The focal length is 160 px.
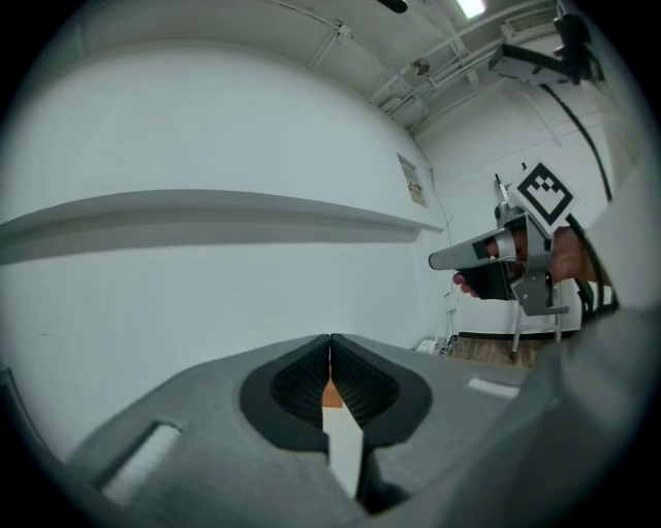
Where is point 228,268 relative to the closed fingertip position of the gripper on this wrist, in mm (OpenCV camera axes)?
(-419, -32, 450)

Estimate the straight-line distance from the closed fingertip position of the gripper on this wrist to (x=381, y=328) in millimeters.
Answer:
1010

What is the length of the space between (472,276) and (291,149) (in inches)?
31.01

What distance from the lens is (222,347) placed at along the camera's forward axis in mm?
497

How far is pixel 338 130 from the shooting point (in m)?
0.809

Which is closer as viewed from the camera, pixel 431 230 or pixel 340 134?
pixel 340 134

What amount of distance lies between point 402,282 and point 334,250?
26.55 inches

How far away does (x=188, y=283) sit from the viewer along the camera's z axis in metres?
0.465

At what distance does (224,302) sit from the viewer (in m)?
0.532

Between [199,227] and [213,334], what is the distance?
42.8 cm

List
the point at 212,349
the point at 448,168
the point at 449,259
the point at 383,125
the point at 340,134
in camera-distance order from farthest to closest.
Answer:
the point at 448,168 → the point at 383,125 → the point at 340,134 → the point at 212,349 → the point at 449,259

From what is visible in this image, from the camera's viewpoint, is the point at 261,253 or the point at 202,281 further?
the point at 261,253

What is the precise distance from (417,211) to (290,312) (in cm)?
125.8

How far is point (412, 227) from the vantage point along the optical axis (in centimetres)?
133.0

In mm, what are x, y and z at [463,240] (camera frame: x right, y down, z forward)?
(1531, -262, 1485)

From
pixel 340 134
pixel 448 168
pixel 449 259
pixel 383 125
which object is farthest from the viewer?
pixel 448 168

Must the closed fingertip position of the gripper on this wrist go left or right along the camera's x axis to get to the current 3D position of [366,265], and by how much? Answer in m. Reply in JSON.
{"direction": "right", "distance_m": 0.213}

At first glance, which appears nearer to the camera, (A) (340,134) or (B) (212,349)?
(B) (212,349)

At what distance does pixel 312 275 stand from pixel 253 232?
0.341m

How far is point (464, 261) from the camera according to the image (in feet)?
0.495

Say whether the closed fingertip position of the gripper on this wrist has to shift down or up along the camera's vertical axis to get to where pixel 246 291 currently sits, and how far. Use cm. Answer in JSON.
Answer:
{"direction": "down", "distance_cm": 6.2}

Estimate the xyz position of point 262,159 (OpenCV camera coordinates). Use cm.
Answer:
(-27.3, -41.6, 52.5)

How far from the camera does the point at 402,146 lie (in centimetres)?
135.2

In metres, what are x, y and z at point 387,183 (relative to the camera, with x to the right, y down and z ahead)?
(0.403, -0.574, 1.004)

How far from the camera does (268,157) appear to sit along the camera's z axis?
1.764ft

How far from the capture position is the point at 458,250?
15.4 centimetres

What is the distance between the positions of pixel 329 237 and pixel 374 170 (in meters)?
0.571
